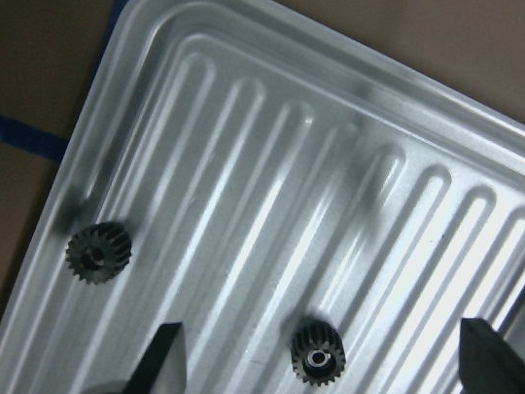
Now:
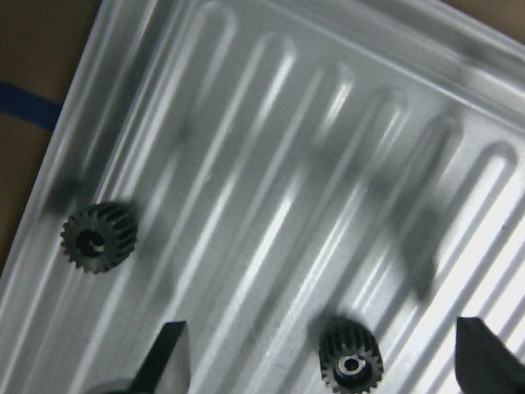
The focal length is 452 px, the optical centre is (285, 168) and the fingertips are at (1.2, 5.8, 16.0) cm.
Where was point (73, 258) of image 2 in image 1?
[77, 271]
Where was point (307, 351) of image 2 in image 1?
[281, 348]
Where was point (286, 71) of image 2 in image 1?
[257, 109]
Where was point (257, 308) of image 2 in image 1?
[236, 312]
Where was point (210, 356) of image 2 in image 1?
[196, 356]
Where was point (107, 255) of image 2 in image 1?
[106, 268]
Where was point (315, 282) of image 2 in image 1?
[286, 287]
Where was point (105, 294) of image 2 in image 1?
[103, 302]
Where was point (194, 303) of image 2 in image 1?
[182, 308]
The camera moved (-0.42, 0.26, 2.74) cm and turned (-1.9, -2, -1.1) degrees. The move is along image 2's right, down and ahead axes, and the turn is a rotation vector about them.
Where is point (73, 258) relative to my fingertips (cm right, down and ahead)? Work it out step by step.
Same point in image 1: (77, 271)
Lens distortion: small
Corrected for the turn = (77, 271) rotated by (1.9, 2, 1.1) degrees = (95, 250)
Parallax in x = 95 − 73 = 22 px
Pixels from centre = 95 − 285 = -190 px
Depth = (focal length × move right − pixels from centre × move ahead) / parallax = (452 × (-0.42) − (-190) × 2.74) / 22 = (-189.84 − (-520.6)) / 22 = 330.76 / 22 = 15.0 cm
Right of the camera = (x − centre x) × depth / focal length = (73 − 285) × 15.0 / 452 = -7.0 cm
Down from the camera = (y − centre y) × depth / focal length = (258 − 168) × 15.0 / 452 = 3.0 cm
Offset = (right, down, depth) − fingertips = (-7.0, 3.0, 15.0) − (1.2, 5.8, 16.0) = (-8.2, -2.8, -1.0) cm
Is that point where the fingertips would close? no
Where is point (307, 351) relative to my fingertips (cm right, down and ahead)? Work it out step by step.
Same point in image 1: (281, 348)
Lens distortion: small
Corrected for the turn = (281, 348) rotated by (1.9, 2, 1.1) degrees = (293, 331)
Parallax in y = 331 − 351 = -20 px
Pixels from centre = 331 − 168 = 163 px
Depth = (focal length × move down − pixels from centre × move ahead) / parallax = (452 × 0.26 − 163 × 2.74) / (-20) = (117.52 − 446.62) / (-20) = -329.1 / (-20) = 16.5 cm
Right of the camera = (x − centre x) × depth / focal length = (307 − 285) × 16.5 / 452 = 0.8 cm
Down from the camera = (y − centre y) × depth / focal length = (351 − 168) × 16.5 / 452 = 6.7 cm
Offset = (right, down, depth) − fingertips = (0.8, 6.7, 16.5) − (1.2, 5.8, 16.0) = (-0.4, 0.9, 0.5) cm
Is that point where the fingertips would close? yes
